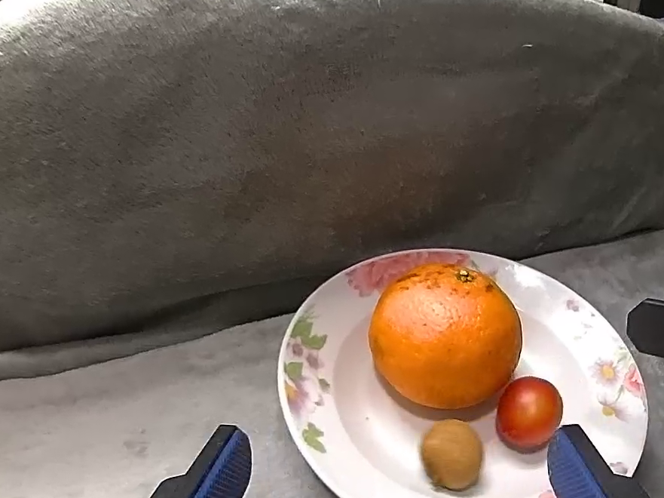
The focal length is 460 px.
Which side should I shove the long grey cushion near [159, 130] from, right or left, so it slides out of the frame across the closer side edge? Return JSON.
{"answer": "right"}
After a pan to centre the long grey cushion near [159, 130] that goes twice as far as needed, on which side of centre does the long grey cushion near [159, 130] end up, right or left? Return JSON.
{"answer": "right"}
